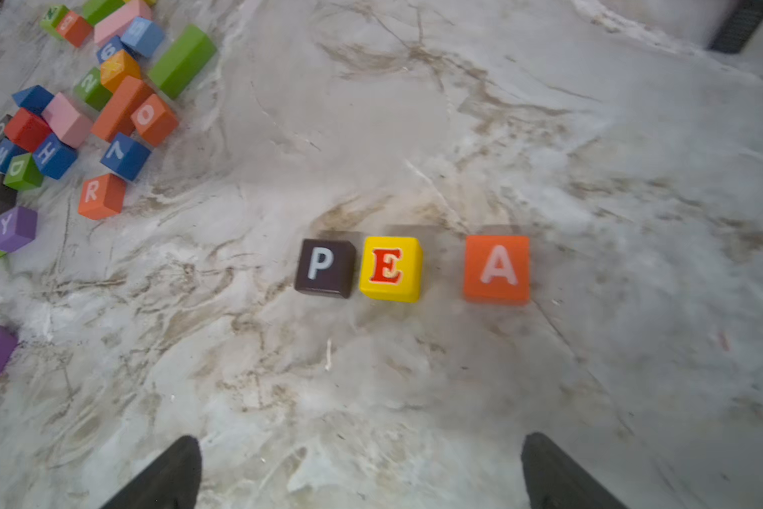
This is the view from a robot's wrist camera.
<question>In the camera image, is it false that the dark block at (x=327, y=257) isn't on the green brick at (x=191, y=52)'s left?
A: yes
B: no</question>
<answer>B: no</answer>
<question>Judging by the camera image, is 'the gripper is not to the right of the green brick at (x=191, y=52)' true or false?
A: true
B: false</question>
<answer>B: false</answer>
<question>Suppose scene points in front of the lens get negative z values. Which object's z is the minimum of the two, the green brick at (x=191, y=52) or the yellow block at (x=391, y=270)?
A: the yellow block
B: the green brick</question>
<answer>B: the green brick</answer>
